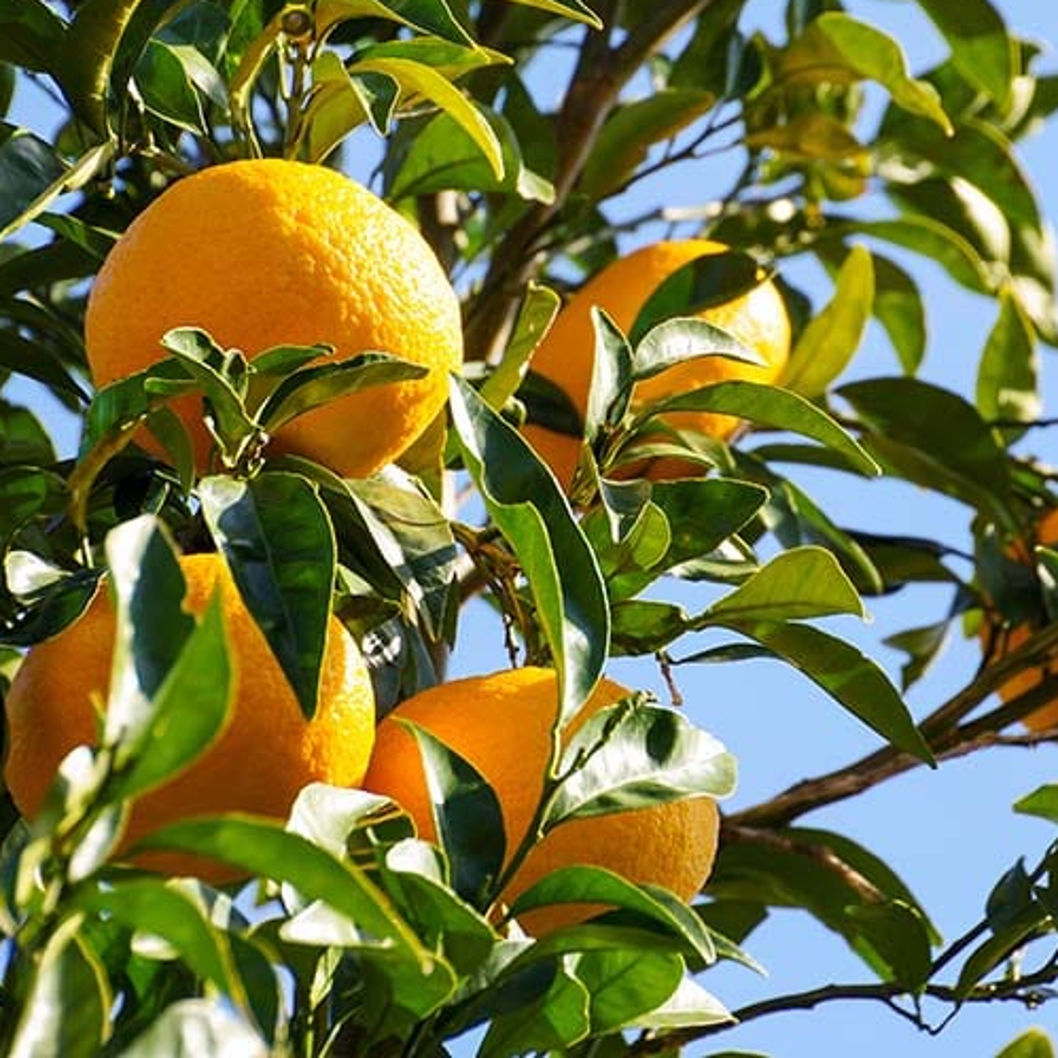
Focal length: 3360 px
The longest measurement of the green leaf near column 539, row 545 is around 0.074 meters.
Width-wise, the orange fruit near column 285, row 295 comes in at 0.084 meters.
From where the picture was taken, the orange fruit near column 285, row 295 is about 0.778 meters away.
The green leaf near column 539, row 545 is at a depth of 0.731 meters.
